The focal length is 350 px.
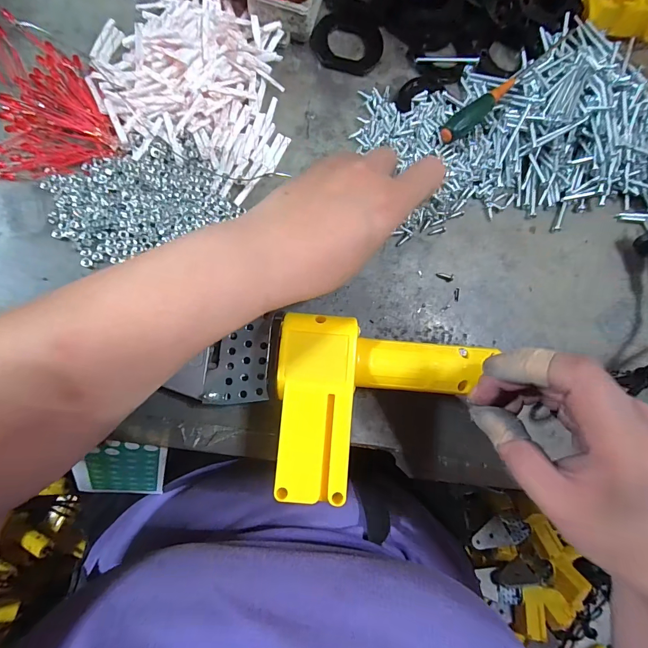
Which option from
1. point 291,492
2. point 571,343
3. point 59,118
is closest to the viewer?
point 291,492

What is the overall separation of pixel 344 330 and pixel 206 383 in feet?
0.323

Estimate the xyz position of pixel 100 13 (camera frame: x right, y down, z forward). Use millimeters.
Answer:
(-177, -246, 279)

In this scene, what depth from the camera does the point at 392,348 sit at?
8.97 inches

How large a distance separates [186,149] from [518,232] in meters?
0.279

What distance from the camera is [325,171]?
0.660 ft

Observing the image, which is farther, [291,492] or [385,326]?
[385,326]

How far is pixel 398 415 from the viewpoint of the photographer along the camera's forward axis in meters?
0.273

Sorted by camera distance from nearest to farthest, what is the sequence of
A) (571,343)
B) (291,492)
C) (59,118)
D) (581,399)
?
(581,399) < (291,492) < (59,118) < (571,343)

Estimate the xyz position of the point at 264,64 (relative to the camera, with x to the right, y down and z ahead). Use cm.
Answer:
(-4.8, -20.8, 28.3)

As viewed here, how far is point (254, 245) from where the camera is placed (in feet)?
0.596

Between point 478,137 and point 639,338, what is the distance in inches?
8.62

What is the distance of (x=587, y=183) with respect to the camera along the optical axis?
0.985 ft

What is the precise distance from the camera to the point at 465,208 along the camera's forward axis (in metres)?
0.296

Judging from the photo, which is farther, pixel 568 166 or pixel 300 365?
pixel 568 166

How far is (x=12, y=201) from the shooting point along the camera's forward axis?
0.840 feet

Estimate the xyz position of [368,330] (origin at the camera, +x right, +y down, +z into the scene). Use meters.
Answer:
(0.034, 0.005, 0.277)

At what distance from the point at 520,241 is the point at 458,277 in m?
0.068

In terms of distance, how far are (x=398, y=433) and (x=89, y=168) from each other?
30.3 centimetres

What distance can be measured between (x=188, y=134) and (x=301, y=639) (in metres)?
0.320

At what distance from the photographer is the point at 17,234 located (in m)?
0.252

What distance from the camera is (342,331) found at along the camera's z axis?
22.0cm

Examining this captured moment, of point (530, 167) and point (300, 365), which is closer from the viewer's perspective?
point (300, 365)
